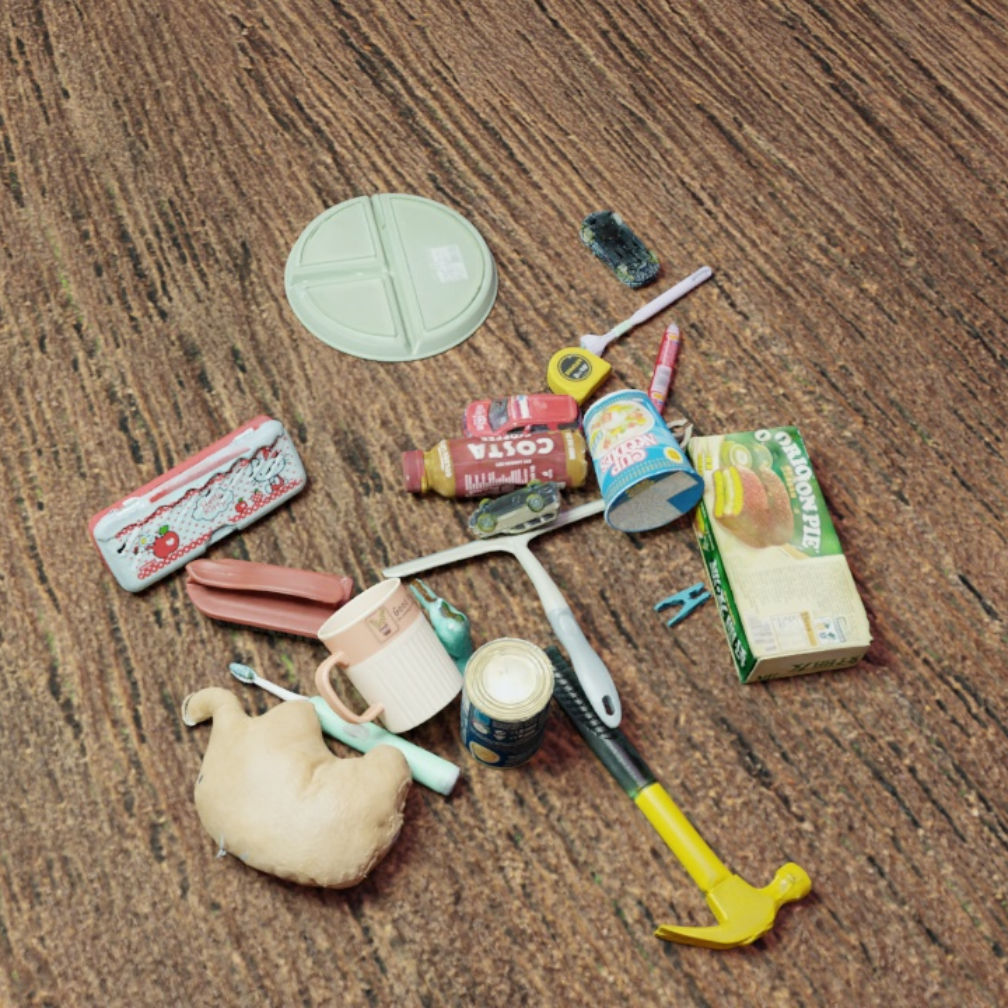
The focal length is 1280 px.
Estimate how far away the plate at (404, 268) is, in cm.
137.8
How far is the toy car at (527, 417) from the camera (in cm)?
127.7
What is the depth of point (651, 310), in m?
1.37
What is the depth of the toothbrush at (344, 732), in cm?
110.6
